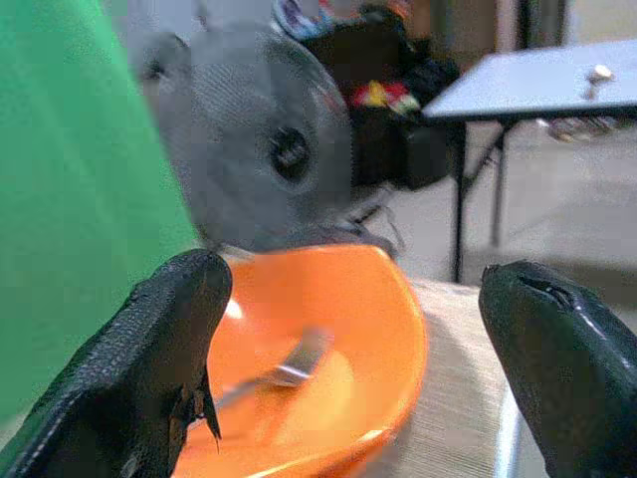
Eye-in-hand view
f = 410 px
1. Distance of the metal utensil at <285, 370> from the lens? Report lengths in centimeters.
That's 28.0 cm.
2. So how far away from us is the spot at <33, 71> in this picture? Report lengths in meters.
Somewhere near 0.302 m.
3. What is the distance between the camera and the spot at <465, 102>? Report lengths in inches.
It's 33.0 in away.
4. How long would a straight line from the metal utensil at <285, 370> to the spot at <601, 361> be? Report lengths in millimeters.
Straight line: 238 mm.
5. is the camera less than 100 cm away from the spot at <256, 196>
Yes
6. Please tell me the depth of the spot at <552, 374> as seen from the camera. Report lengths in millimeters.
74 mm.
